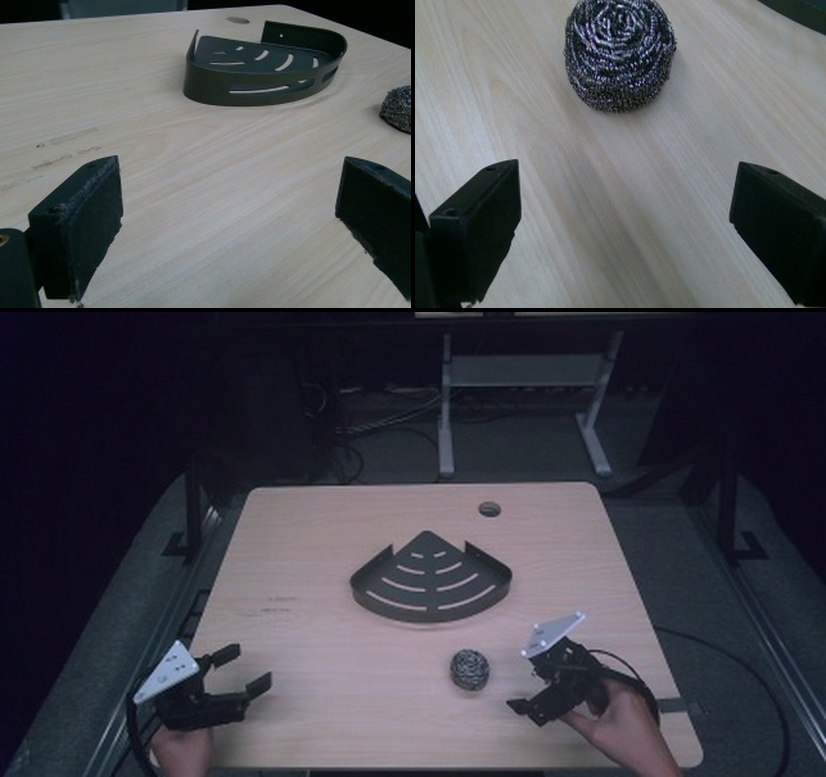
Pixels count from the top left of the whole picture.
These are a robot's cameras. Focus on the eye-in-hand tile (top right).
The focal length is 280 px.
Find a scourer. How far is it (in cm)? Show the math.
Pixel: (619, 53)
Opposite edges: (566, 56), (672, 56)
Size in pixels = 672 - 566 = 106 px
Physical size ~ 5.3 cm
Distance = focal length * physical size / size in pixels = 280 * 5.3 / 106 = 14.0 cm
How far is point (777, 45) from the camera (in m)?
0.17
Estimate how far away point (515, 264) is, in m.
0.15
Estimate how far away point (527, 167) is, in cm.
15.9
